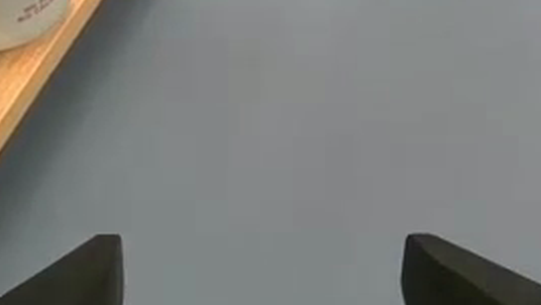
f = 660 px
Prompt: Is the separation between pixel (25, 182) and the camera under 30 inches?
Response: yes

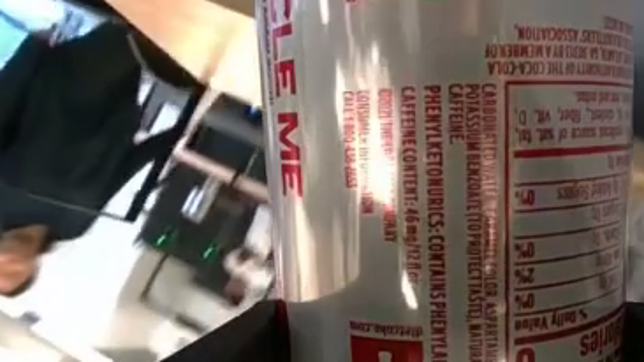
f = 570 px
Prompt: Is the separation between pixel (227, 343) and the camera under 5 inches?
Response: yes

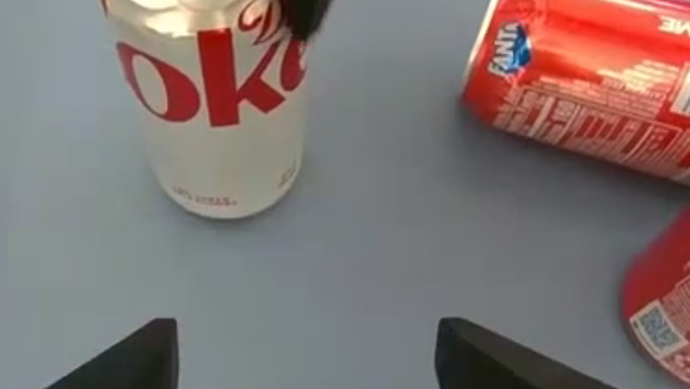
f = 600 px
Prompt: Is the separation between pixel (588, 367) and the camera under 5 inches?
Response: no

